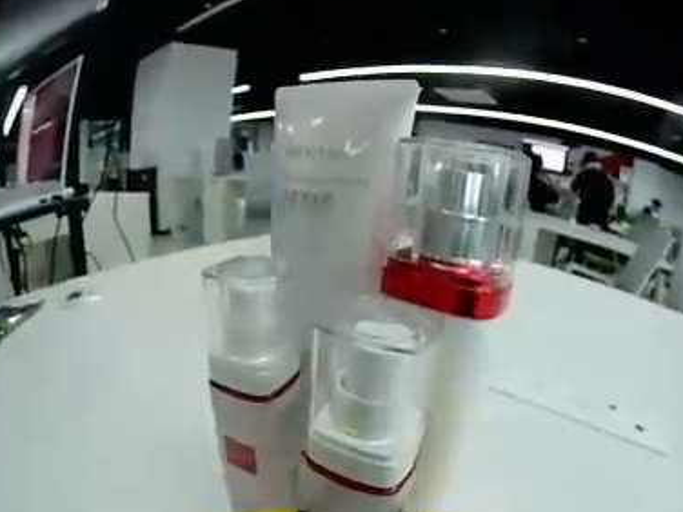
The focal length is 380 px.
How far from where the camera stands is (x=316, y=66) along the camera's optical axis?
5022 mm

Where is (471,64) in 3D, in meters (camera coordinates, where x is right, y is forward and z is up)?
(1.543, 4.186, 2.472)

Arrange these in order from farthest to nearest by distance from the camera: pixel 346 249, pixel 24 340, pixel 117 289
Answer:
pixel 117 289
pixel 24 340
pixel 346 249

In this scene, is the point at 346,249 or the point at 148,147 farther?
the point at 148,147

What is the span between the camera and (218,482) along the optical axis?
170 mm

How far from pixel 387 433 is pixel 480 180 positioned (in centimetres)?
7.6

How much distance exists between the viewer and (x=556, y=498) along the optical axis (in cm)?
16.2

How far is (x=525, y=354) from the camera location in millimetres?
345

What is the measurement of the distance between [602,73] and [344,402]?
4.788m

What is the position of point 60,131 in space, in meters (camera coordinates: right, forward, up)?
(-0.482, 0.518, 0.250)

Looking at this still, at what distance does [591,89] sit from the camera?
3750mm

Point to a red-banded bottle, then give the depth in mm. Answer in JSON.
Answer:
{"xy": [453, 275], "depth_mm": 104}

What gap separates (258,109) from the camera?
498.0 cm

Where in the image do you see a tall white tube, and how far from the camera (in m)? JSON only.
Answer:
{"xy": [338, 184], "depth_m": 0.129}

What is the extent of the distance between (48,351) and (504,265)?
383mm

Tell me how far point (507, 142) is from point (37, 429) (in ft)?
18.112

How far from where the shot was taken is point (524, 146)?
170.40 inches

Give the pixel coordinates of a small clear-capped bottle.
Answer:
[362, 471]

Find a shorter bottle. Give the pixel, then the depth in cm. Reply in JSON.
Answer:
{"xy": [247, 356], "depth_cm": 12.2}

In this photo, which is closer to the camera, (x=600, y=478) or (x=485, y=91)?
(x=600, y=478)

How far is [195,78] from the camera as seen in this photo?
13.588 feet
